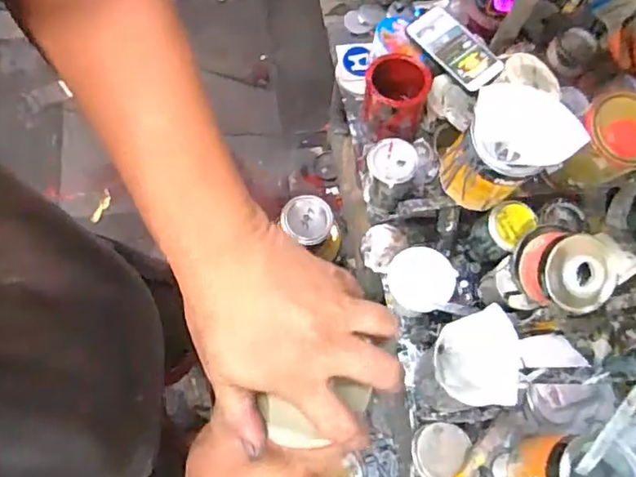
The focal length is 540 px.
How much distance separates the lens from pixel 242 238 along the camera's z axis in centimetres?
30.9

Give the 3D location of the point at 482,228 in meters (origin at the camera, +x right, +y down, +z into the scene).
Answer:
(0.249, -0.015, 0.822)

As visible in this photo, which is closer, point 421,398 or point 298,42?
point 421,398

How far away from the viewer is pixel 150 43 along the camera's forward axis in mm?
292

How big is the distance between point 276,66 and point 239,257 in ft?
4.886

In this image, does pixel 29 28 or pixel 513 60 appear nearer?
pixel 29 28

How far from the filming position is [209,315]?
1.046ft

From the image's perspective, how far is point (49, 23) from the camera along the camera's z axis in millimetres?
287

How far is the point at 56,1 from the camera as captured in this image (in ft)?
0.925

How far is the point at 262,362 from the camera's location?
1.029 ft

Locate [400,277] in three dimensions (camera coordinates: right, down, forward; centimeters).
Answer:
(12.1, 5.7, 79.8)

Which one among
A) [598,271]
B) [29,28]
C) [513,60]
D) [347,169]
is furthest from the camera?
[347,169]

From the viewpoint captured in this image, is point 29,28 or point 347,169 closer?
point 29,28

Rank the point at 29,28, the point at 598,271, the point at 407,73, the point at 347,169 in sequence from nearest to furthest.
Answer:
the point at 29,28
the point at 598,271
the point at 407,73
the point at 347,169

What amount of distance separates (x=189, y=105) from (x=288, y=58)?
148.3 cm

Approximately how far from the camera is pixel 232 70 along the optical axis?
1691 millimetres

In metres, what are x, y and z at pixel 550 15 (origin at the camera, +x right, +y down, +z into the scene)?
(0.456, -0.436, 1.062)

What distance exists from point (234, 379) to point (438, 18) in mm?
778

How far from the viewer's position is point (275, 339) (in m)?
0.313

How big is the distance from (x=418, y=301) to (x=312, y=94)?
1.016 metres

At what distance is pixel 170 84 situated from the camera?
0.298 meters

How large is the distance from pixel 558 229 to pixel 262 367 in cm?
60.6

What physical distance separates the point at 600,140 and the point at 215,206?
23.59 inches
